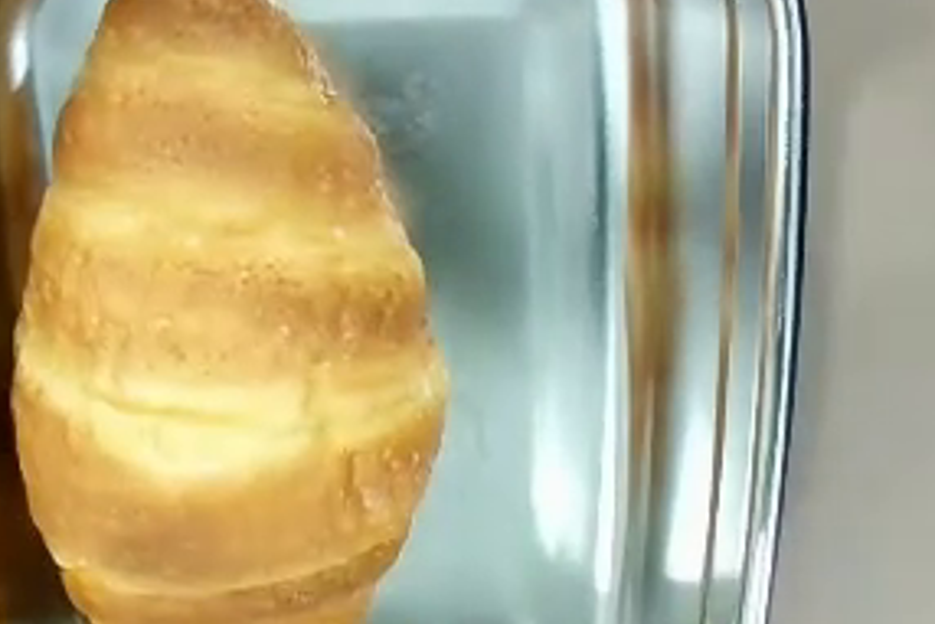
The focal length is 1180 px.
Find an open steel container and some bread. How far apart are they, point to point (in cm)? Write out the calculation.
Open steel container: at (756, 187), depth ≈ 15.2 cm
Bread: at (227, 367), depth ≈ 16.2 cm
Difference in the image plane ≈ 7.6 cm
Depth difference = 16.2 − 15.2 = 1.0 cm
Distance = √(difference in the image plane² + depth difference²) = √(7.6² + 1.0²) = 7.7 cm
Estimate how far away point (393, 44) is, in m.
0.19
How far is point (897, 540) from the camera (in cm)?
22.4
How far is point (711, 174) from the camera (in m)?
0.17
